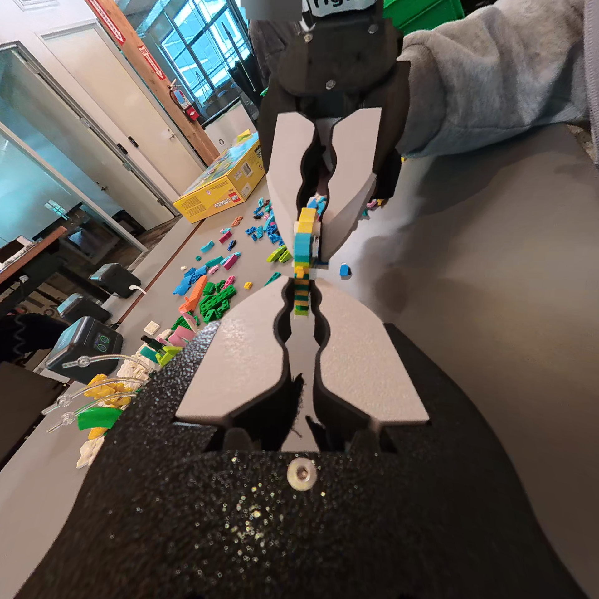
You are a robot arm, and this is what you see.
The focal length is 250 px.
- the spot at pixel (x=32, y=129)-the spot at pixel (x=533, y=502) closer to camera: the spot at pixel (x=533, y=502)
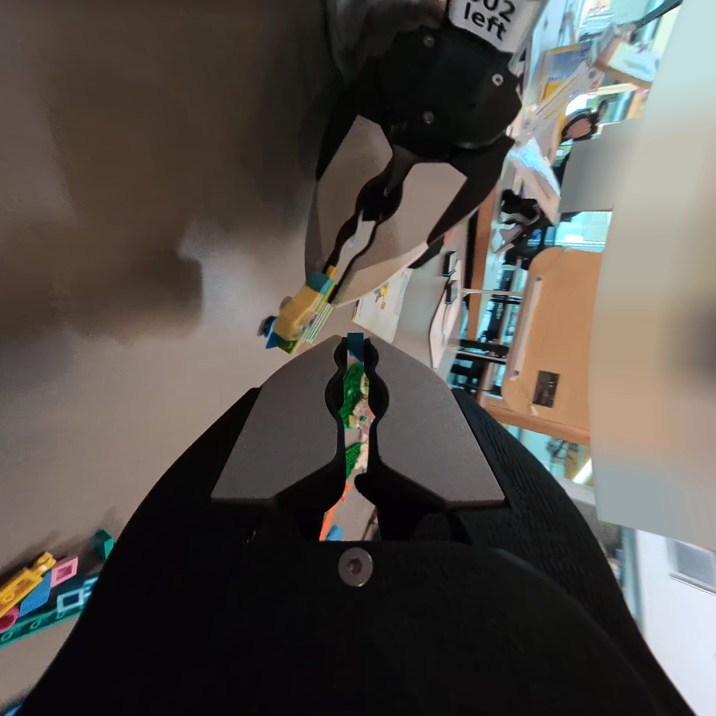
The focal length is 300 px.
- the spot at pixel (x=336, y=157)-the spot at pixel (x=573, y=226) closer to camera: the spot at pixel (x=336, y=157)
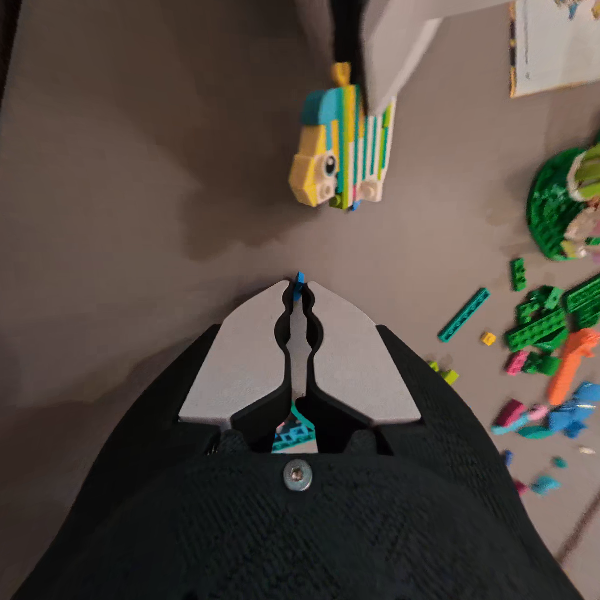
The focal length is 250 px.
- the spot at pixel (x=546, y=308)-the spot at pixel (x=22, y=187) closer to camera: the spot at pixel (x=22, y=187)
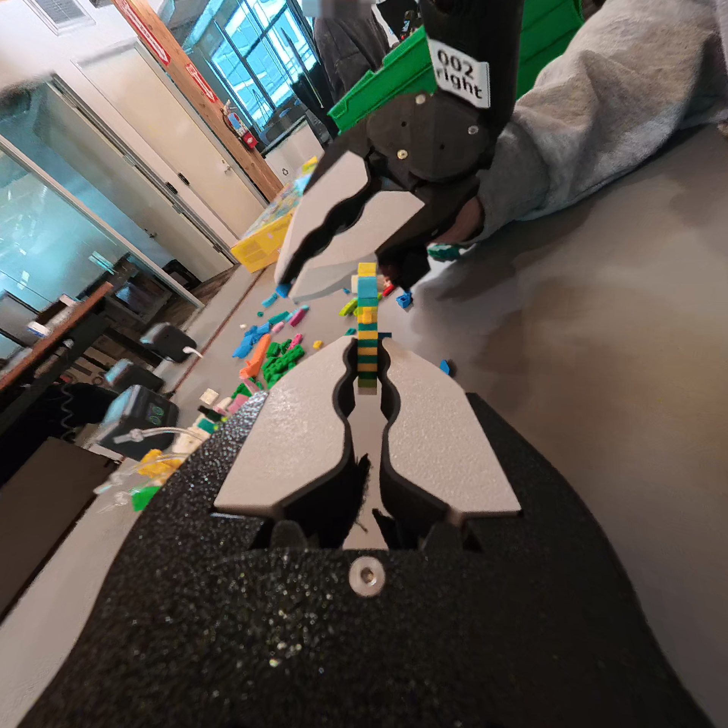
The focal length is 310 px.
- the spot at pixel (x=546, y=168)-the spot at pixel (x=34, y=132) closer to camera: the spot at pixel (x=546, y=168)
